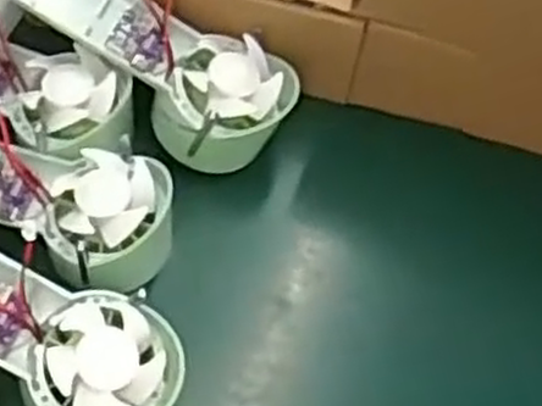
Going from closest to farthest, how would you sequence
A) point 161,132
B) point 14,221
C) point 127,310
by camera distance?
1. point 127,310
2. point 14,221
3. point 161,132

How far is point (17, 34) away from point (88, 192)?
0.493 feet

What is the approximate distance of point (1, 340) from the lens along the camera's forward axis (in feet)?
1.236

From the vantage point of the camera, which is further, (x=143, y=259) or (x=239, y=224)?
(x=239, y=224)

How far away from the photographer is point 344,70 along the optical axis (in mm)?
510

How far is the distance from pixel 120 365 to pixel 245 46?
7.16 inches

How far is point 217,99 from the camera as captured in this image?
17.98 inches

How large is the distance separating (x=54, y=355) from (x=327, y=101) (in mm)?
227

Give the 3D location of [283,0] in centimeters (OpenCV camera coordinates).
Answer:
(0.6, -10.2, 46.6)

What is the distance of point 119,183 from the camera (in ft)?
1.413

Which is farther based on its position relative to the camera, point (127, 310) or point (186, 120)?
point (186, 120)

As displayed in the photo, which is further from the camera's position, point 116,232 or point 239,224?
point 239,224

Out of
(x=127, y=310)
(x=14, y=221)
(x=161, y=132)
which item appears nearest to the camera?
(x=127, y=310)

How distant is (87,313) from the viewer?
392 mm

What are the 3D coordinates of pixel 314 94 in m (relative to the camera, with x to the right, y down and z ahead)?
(0.024, -0.061, 0.523)

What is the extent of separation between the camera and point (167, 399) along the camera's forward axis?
0.393m

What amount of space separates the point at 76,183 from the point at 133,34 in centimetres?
8.6

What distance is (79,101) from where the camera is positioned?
45.5 cm

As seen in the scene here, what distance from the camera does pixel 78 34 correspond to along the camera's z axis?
45.3 cm

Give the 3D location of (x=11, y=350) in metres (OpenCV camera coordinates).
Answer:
(-0.111, 0.063, 0.386)

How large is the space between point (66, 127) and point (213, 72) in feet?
0.256

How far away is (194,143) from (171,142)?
21mm

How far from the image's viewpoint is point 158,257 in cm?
45.6
